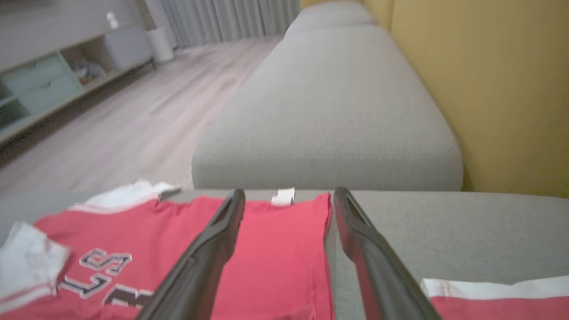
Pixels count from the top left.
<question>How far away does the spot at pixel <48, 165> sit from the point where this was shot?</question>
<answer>1.27 m</answer>
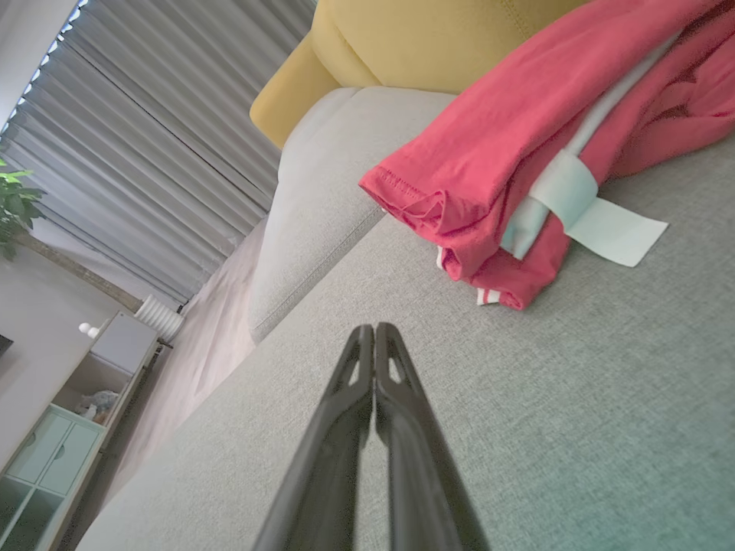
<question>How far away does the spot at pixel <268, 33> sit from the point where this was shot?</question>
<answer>3.14 m</answer>
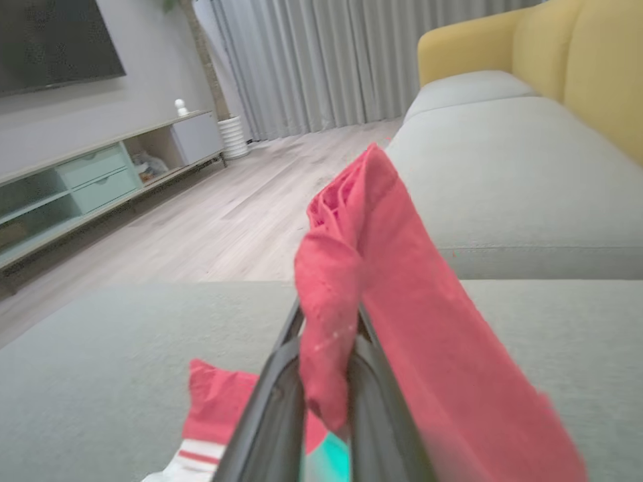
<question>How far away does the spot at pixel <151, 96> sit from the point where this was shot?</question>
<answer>2.72 m</answer>
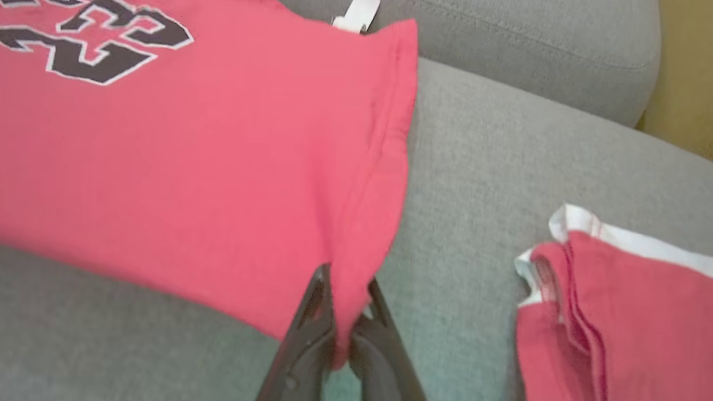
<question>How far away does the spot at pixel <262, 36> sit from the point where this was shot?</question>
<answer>0.24 m</answer>
